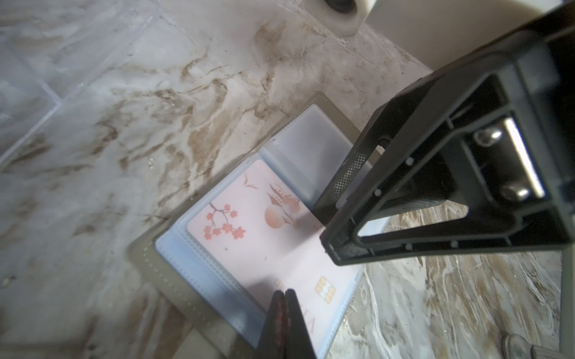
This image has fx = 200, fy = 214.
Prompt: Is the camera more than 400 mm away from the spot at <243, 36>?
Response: no

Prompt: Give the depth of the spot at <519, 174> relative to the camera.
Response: That's 68 mm.

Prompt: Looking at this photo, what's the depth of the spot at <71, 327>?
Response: 75 mm from the camera.

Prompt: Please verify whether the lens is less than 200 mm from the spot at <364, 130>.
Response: yes

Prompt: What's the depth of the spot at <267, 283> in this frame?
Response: Its depth is about 99 mm.

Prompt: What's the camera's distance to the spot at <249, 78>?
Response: The camera is 157 mm from the spot at <249, 78>.

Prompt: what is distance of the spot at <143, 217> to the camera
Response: Roughly 96 mm.

